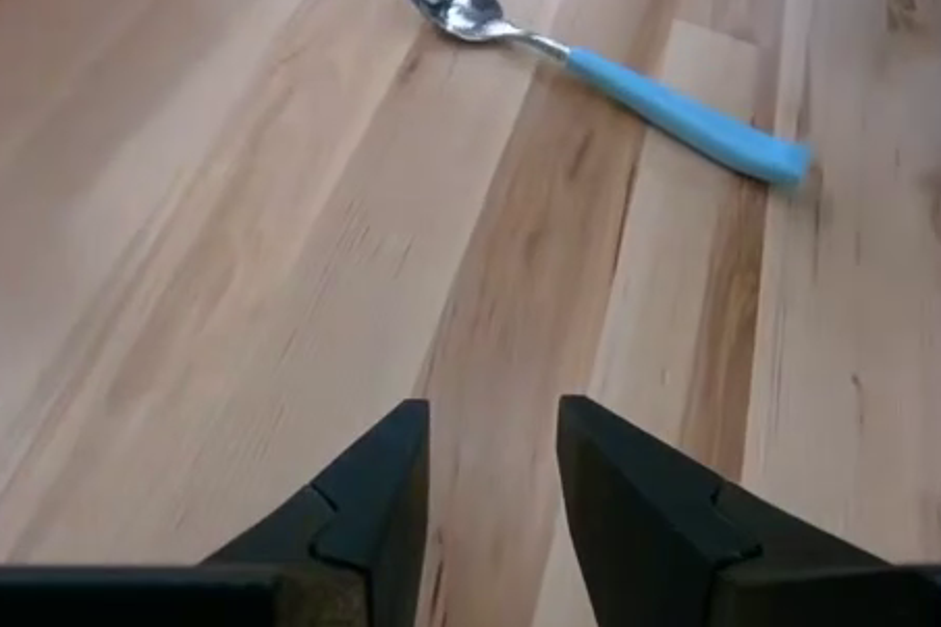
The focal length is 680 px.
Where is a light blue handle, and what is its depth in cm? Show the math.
Location: (765, 158)
Edges: (572, 71), (804, 173)
Apparent size = √((804 - 572)² + (173 - 71)²) = 253 px
Real size ≈ 8.4 cm
Distance = focal length × real size / apparent size = 680 × 8.4 / 253 = 22.6 cm
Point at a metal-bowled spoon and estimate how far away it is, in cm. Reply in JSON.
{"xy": [458, 3], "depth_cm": 23.9}
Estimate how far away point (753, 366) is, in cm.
18.9
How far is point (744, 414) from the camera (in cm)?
18.2
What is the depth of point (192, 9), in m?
0.233
